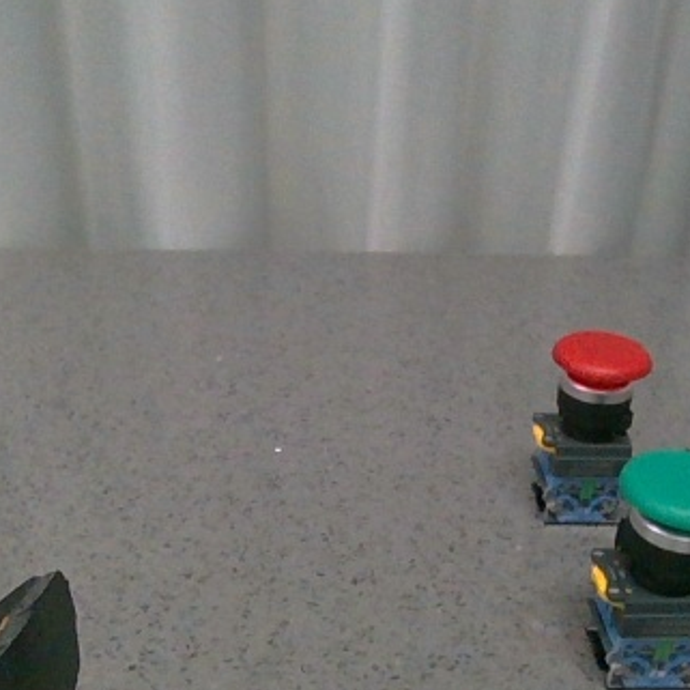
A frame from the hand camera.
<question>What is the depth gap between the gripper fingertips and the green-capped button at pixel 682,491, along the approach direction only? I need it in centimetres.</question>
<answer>13.4 cm in the pointing direction.</answer>
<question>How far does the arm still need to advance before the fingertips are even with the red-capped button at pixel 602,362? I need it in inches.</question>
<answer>Still 8.7 in.</answer>
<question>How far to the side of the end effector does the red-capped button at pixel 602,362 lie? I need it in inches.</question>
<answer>Maybe 4.0 in right.</answer>
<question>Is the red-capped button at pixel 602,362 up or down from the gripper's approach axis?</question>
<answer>Move down.</answer>
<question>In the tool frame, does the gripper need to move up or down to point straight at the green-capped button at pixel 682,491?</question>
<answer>Shift down.</answer>
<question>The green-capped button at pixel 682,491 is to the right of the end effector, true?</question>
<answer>yes</answer>
